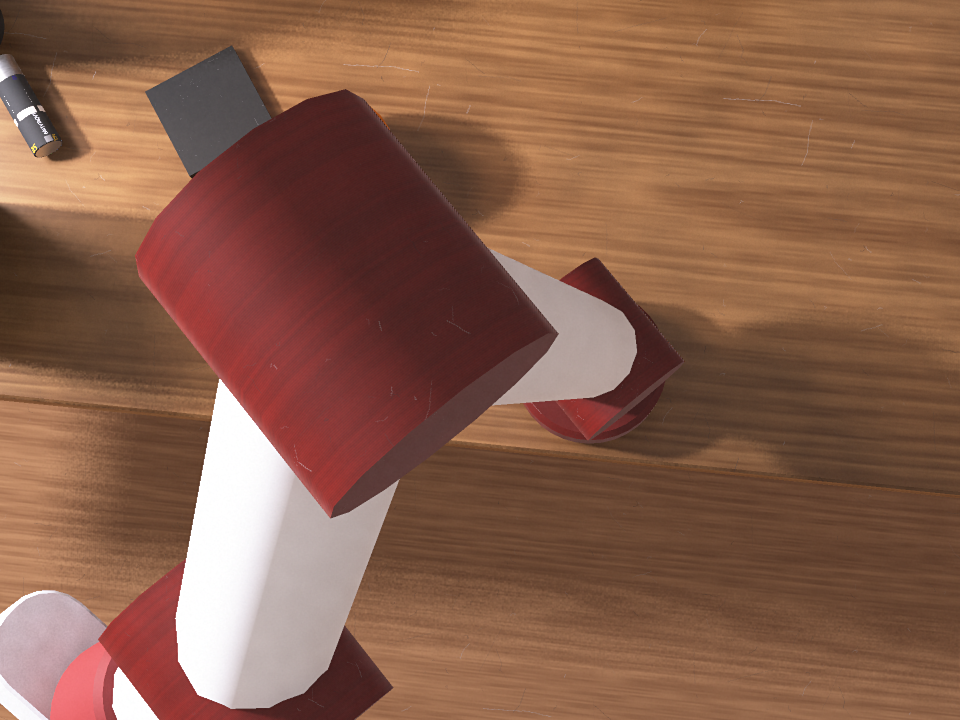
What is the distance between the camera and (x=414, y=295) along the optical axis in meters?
0.380

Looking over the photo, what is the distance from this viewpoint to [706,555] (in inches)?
72.55

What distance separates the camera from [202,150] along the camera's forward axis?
1.079m

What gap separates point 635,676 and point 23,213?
3.263 ft

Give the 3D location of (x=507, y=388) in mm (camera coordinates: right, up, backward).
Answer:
(7, -8, -436)

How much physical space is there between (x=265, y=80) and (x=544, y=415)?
11.77 inches

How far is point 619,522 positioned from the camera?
1.852 meters

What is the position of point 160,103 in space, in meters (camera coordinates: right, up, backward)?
(-0.214, 0.172, -1.084)

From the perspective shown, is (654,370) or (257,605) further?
(654,370)

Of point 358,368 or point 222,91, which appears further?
point 222,91

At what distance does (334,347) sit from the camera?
1.238ft

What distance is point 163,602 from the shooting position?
563mm

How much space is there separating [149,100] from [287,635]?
0.651 meters

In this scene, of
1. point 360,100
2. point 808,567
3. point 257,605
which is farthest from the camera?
point 808,567

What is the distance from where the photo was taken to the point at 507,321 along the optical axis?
1.274ft

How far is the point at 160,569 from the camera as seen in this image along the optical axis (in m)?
1.866

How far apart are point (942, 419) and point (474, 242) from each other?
0.711m

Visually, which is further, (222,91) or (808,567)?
(808,567)

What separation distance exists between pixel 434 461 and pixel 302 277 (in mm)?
1496

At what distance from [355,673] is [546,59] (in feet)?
1.987

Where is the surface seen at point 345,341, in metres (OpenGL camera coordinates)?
(-0.031, 0.004, -0.377)

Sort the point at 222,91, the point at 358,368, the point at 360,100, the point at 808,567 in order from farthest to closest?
the point at 808,567, the point at 222,91, the point at 360,100, the point at 358,368

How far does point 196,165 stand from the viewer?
107.8 centimetres
